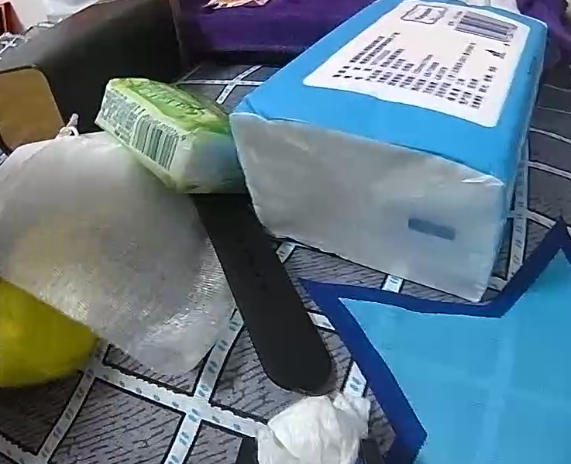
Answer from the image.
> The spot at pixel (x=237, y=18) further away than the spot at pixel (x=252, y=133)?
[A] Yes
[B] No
[A] Yes
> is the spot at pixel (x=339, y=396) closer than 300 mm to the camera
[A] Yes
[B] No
[A] Yes
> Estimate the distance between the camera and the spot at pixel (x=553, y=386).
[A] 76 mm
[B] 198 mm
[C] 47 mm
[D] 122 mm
[D] 122 mm
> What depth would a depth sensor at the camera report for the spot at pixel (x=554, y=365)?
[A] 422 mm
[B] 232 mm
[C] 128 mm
[C] 128 mm
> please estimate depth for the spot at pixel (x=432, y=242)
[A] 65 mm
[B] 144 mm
[B] 144 mm
